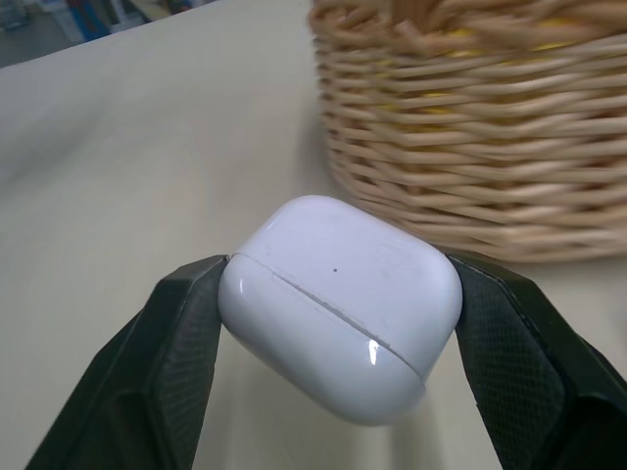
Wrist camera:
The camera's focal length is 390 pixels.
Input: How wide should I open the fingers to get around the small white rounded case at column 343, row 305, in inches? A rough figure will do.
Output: I'd say 2 inches.
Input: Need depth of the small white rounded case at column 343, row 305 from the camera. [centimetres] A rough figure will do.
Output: I'd estimate 8 centimetres.
